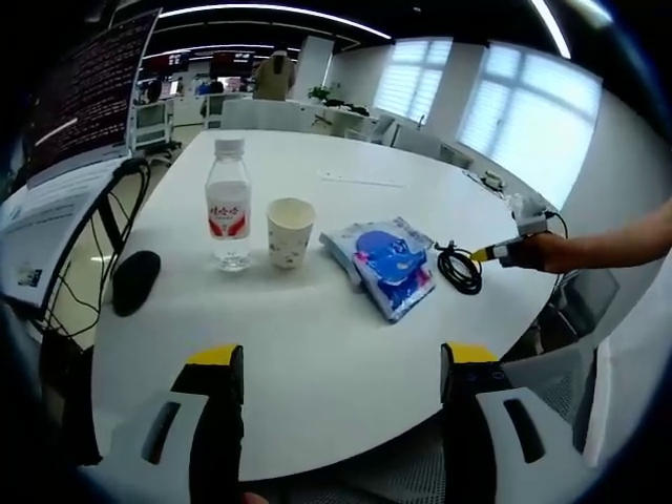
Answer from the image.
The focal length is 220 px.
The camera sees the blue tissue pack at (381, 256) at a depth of 13.5in.
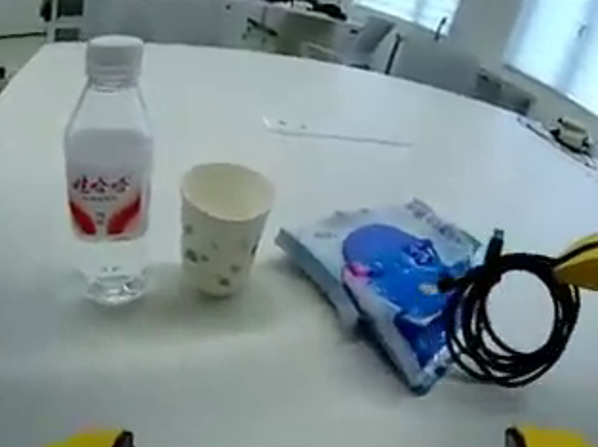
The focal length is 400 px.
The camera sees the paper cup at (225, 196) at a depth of 10.4in.
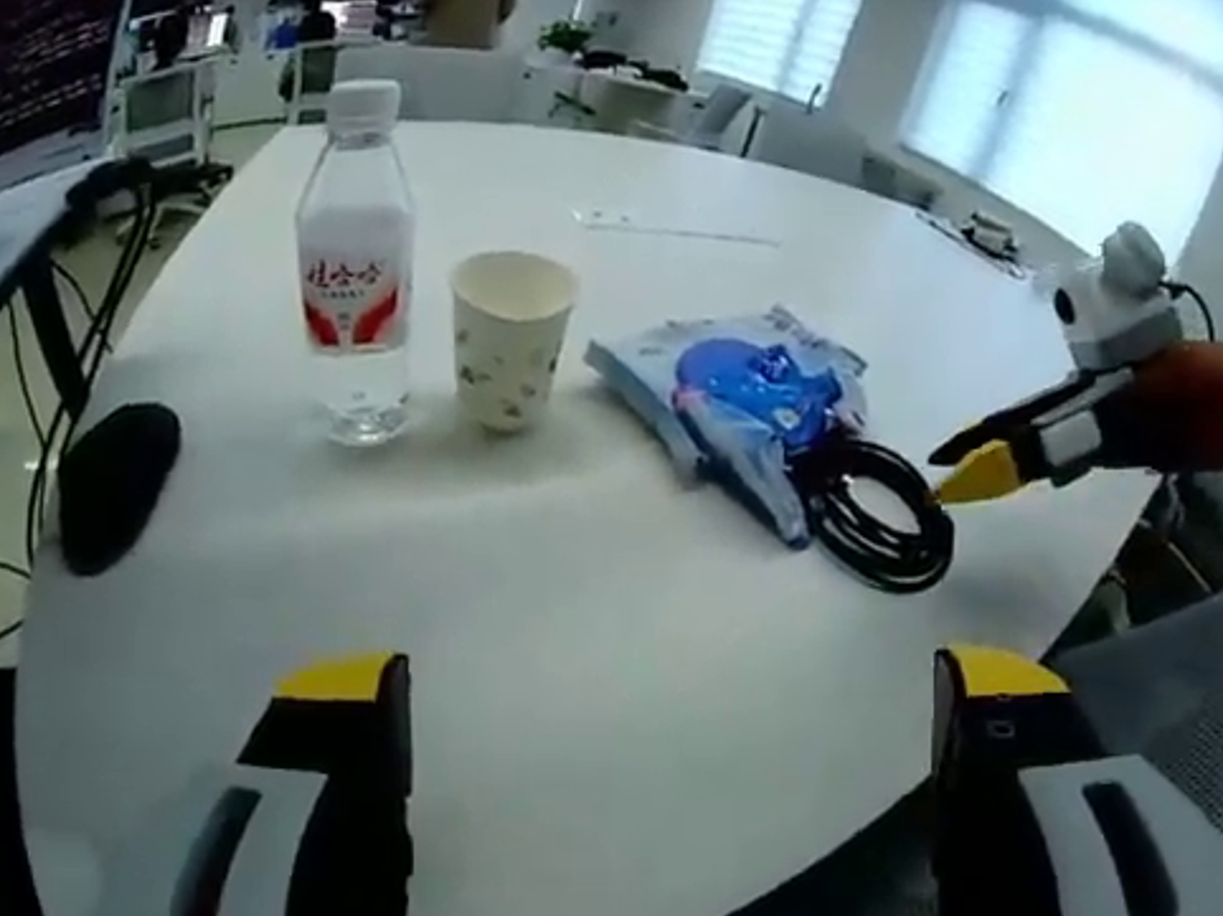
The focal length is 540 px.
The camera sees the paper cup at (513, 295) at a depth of 9.5in.
